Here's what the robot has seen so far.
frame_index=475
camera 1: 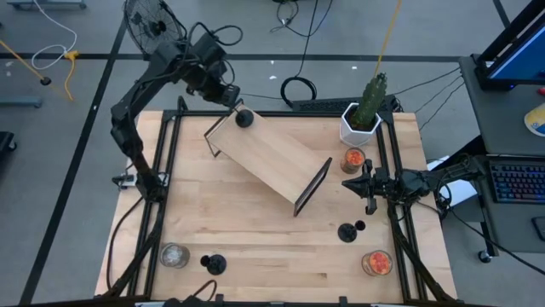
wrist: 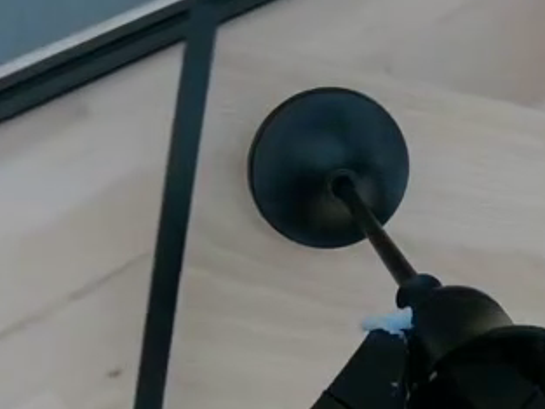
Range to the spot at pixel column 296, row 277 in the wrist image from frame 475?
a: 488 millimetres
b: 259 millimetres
b
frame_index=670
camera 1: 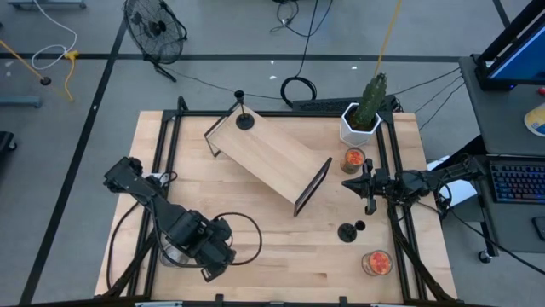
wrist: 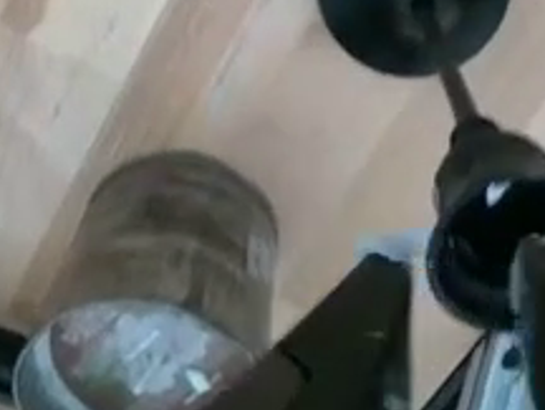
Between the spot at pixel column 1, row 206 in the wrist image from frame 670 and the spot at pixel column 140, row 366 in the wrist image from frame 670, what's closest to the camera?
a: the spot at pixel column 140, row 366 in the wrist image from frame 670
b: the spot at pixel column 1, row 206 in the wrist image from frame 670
a
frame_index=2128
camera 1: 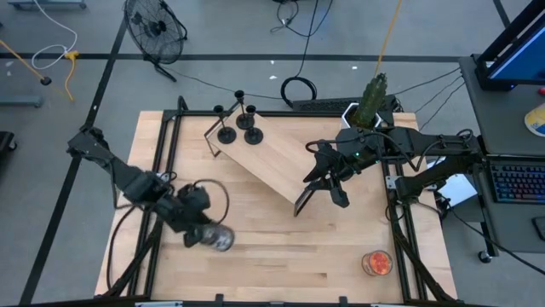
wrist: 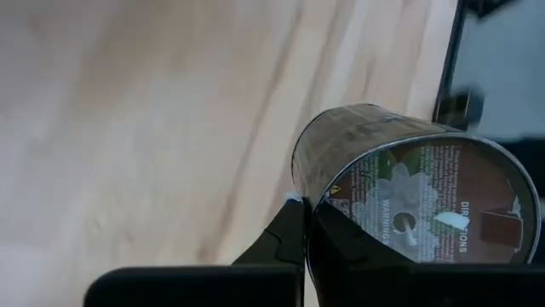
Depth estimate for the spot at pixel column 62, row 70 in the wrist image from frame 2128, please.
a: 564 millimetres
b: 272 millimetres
b
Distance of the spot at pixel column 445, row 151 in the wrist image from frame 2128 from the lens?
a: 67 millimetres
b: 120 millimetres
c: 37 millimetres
b
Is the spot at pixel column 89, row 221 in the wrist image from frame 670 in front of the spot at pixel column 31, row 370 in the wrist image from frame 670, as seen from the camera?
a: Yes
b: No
b
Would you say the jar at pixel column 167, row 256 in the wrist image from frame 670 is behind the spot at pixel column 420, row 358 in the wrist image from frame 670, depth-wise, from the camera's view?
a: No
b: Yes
a
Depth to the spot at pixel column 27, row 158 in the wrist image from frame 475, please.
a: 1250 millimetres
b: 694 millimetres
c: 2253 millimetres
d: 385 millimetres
d
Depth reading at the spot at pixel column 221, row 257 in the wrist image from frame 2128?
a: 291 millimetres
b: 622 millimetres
a
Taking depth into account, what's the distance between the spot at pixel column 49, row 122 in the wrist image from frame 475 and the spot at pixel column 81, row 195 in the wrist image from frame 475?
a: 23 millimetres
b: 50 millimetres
b
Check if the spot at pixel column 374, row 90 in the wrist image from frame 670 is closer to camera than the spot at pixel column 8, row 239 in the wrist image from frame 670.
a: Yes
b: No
a
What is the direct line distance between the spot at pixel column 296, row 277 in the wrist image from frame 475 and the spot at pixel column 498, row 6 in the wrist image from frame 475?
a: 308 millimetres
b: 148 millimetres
a
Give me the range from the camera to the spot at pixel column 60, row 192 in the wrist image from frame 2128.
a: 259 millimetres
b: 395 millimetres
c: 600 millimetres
a
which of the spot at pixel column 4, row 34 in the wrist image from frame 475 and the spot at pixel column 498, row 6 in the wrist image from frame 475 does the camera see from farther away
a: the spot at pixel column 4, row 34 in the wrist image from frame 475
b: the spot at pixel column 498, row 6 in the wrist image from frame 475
a
